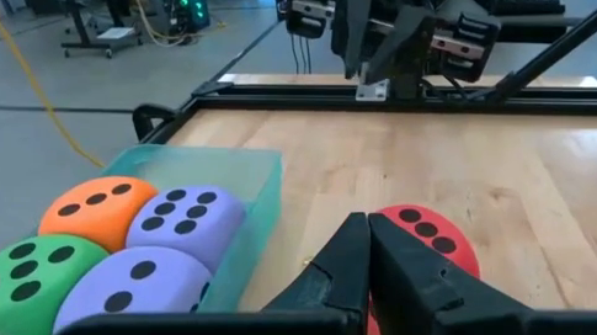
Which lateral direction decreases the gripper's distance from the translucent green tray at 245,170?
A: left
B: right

A

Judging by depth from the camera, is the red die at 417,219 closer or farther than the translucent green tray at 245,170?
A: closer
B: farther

A

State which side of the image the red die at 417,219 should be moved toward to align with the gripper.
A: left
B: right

A

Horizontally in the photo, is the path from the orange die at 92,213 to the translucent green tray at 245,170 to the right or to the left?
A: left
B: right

B

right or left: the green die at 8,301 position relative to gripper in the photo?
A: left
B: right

A

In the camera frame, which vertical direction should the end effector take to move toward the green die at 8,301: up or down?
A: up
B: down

B

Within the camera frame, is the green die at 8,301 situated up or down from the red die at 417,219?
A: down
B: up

A

